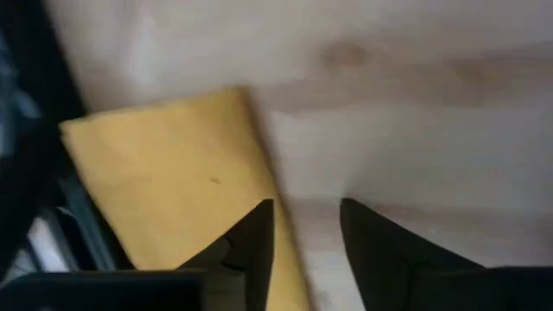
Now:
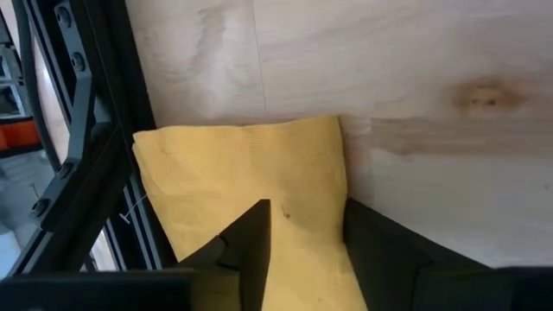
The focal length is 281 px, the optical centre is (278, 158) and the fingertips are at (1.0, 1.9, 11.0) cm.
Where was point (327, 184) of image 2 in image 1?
[250, 154]
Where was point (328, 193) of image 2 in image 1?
[252, 161]
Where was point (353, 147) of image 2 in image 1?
[257, 113]
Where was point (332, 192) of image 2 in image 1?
[255, 160]
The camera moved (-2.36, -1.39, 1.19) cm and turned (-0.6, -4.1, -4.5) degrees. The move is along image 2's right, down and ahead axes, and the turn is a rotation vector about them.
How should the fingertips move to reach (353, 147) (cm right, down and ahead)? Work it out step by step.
In image 1: (257, 113)
Lens distortion: small
With the camera's turn undone = (257, 113) rotated by (0.6, 4.1, 4.5) degrees = (281, 109)
Shift in x = 281 − 353 = -72 px
Pixels from centre = 281 − 278 = 3 px
Depth = (focal length × move right − pixels from centre × move ahead) / shift = (281 × (-2.36) − 3 × 1.19) / (-72) = (-663.16 − 3.57) / (-72) = -666.73 / (-72) = 9.3 cm
Right of the camera = (x − centre x) × depth / focal length = (353 − 278) × 9.3 / 281 = 2.5 cm
Down from the camera = (y − centre y) × depth / focal length = (147 − 158) × 9.3 / 281 = -0.4 cm
From the fingertips = (right, down, depth) − fingertips = (2.5, -0.4, 9.3) − (1.0, 1.9, 11.0) = (1.5, -2.3, -1.7) cm
Is that point where the fingertips would close? no
